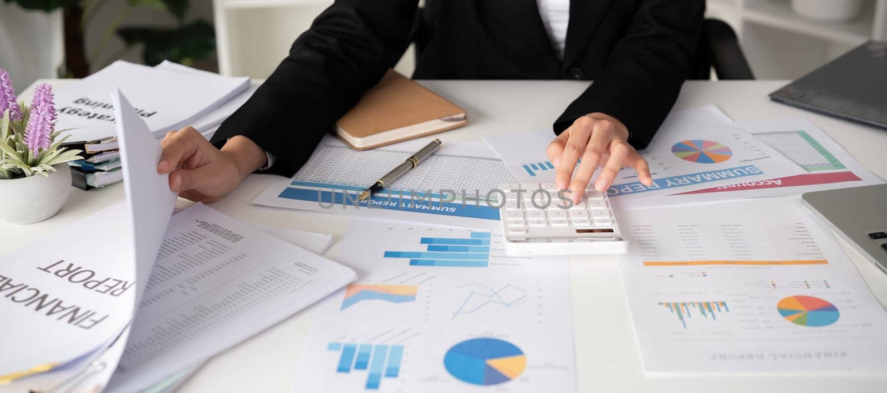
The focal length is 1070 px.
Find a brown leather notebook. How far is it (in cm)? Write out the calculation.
Location: (397, 113)
Edge pixels: (335, 124), (461, 108)
Span in the image = √((461 − 335)² + (124 − 108)²) = 127 px
True span ≈ 14.5 cm
Depth = focal length × true span ÷ span in the image = 1070 × 14.5 ÷ 127 = 122.2 cm
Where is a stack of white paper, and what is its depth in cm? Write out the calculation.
Location: (148, 97)
Edge pixels: (56, 106), (249, 86)
Span in the image = √((249 − 56)² + (106 − 86)²) = 194 px
True span ≈ 22.3 cm
Depth = focal length × true span ÷ span in the image = 1070 × 22.3 ÷ 194 = 123.0 cm
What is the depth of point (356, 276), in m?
0.932
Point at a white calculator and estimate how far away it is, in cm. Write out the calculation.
Location: (557, 223)
Edge pixels: (499, 212), (627, 242)
Span in the image = √((627 − 499)² + (242 − 212)²) = 131 px
True span ≈ 12.1 cm
Depth = focal length × true span ÷ span in the image = 1070 × 12.1 ÷ 131 = 98.8 cm
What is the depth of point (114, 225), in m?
0.994
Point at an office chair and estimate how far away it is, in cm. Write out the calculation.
Location: (706, 51)
Edge pixels: (413, 32), (743, 56)
Span in the image = √((743 − 413)² + (56 − 32)²) = 331 px
True span ≈ 45.2 cm
Depth = focal length × true span ÷ span in the image = 1070 × 45.2 ÷ 331 = 146.1 cm
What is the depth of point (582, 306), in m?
0.904
